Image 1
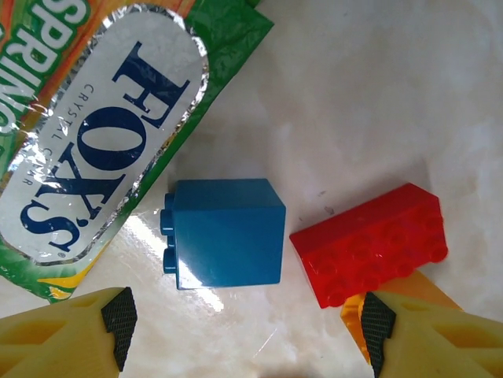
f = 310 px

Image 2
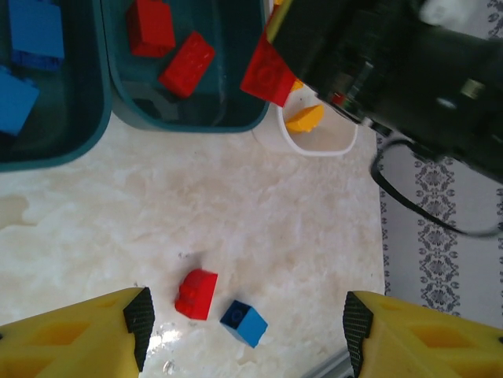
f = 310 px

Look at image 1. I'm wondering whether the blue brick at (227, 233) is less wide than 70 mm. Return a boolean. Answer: True
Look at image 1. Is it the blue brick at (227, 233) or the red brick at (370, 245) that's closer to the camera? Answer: The blue brick.
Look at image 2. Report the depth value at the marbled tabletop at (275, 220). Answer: 420 mm.
